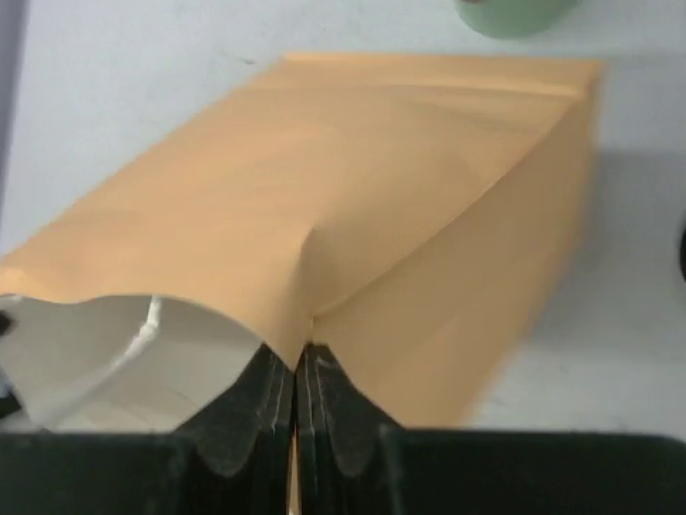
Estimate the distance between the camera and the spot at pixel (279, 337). 13.0 cm
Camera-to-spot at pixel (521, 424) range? 45.4 cm
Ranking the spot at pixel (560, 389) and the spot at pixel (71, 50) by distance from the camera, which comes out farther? the spot at pixel (71, 50)
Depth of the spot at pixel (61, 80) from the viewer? 69.3 cm
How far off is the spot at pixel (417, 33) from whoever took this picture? 50.1 cm
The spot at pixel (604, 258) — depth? 43.5 cm
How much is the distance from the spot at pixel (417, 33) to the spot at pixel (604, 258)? 24.7 cm
